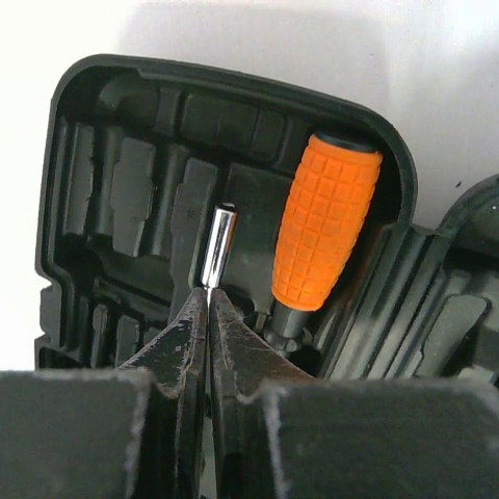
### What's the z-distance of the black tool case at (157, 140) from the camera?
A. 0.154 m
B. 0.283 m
A

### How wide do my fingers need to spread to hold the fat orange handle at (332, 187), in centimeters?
2.5 cm

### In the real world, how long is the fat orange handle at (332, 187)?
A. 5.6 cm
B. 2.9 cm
A

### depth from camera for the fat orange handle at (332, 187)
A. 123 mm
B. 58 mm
A

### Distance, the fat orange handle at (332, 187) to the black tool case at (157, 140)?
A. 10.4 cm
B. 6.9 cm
B

